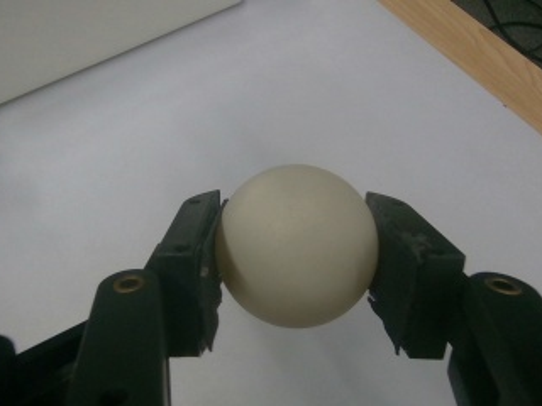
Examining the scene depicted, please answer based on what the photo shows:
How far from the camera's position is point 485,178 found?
0.29m

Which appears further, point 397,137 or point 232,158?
point 397,137

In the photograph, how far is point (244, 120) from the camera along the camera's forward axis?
0.29m

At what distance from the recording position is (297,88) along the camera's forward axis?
0.31 meters

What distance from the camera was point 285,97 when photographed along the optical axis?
0.30 m

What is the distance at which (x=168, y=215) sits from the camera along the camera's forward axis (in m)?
0.25

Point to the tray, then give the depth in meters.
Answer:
(24, 51), 0.240 meters

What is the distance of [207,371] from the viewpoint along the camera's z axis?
0.21m

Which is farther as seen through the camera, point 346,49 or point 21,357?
point 346,49

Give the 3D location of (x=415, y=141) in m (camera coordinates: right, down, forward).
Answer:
(0.116, -0.050, 0.301)

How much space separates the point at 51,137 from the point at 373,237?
26.0cm

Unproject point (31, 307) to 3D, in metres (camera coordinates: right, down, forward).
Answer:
(-0.144, 0.063, 0.214)

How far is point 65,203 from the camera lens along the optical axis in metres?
0.24

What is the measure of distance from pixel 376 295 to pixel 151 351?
56 mm

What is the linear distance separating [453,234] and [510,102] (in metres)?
0.17

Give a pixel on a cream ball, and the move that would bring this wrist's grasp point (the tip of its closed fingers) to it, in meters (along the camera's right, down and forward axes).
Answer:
(295, 246), offset (0.001, 0.003, -0.032)

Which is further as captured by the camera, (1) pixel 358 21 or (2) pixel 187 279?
(1) pixel 358 21

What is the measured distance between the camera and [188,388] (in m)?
0.21
